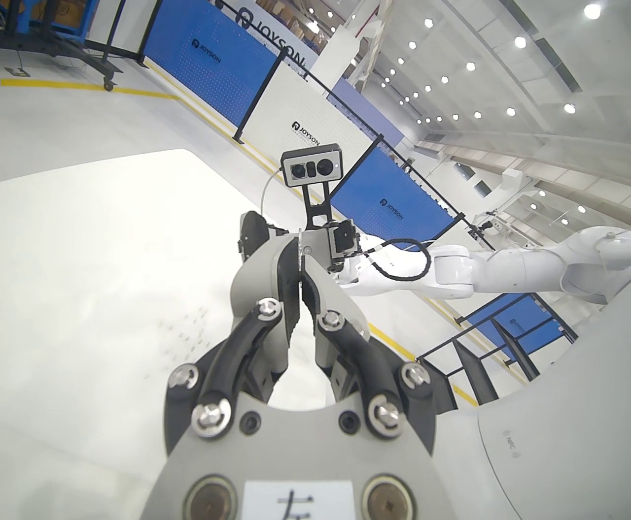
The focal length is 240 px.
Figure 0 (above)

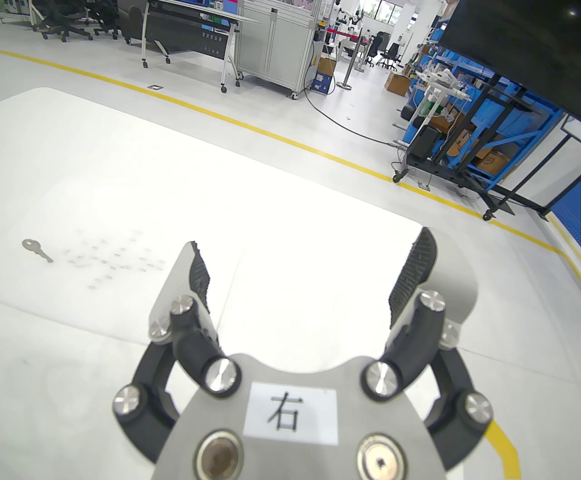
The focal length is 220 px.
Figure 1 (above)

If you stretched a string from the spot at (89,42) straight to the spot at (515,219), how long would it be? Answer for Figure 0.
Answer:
803 centimetres
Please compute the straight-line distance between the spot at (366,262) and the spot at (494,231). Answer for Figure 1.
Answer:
229 centimetres
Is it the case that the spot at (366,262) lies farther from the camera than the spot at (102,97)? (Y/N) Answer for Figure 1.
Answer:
N
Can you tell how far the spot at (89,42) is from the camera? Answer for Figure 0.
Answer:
211 centimetres
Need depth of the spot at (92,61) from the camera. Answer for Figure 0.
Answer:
176 centimetres
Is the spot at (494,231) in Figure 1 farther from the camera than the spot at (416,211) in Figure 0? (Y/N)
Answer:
N
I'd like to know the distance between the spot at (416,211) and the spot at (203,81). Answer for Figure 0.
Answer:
325 centimetres
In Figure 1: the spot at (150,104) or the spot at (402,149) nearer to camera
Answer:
the spot at (150,104)
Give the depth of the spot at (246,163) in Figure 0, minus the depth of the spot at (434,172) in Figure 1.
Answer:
68 centimetres
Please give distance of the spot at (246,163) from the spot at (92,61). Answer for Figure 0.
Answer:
160 centimetres
